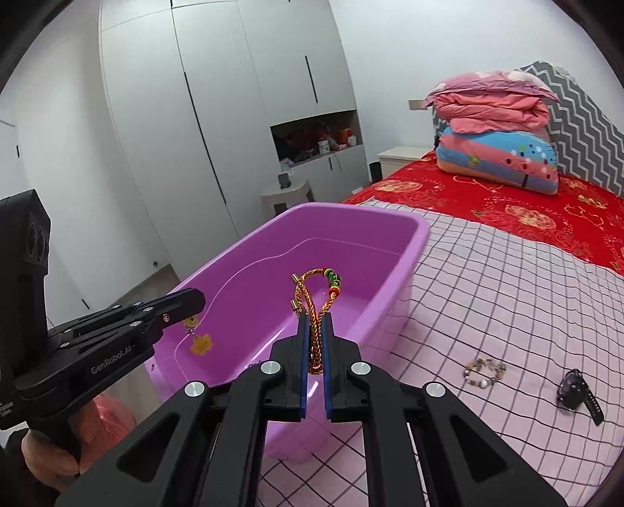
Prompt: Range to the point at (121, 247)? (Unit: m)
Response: 1.574 m.

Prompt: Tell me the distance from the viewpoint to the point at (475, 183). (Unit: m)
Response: 0.848 m.

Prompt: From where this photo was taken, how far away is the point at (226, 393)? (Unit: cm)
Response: 7.1 cm.

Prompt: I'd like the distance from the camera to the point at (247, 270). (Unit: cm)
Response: 37.5 cm.

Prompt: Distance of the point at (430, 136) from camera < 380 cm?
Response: Yes.

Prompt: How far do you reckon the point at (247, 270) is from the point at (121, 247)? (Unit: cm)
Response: 196.2 cm.

